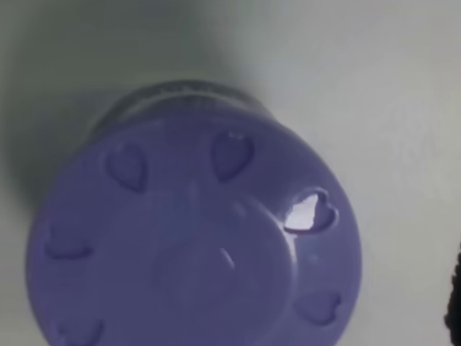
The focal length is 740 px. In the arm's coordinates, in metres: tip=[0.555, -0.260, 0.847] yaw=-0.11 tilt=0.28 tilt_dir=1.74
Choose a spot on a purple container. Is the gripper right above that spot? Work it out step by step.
Purple container: pixel (196, 247)
Going straight down, the gripper lands at: (168, 208)
Gap right in the image: about 0.006 m
Gap up in the image: about -0.008 m
Image right, in the arm's axes = (cos(yaw), sin(yaw)) = (cos(-0.11), sin(-0.11)) = (0.994, -0.110)
Image up, in the arm's axes = (-sin(yaw), cos(yaw)) = (0.110, 0.994)
Move = gap right * image right + gap up * image up = 0.006 * (0.994, -0.110) + (-0.008) * (0.110, 0.994) = (0.005, -0.009) m
Goal = tip + move = (0.555, -0.260) + (0.005, -0.009) = (0.560, -0.269) m
Distance to move = sqrt(0.005^2 + (-0.009)^2) = 0.010 m
Lined up (within 0.02 m)? 0.010 < 0.02, so yes
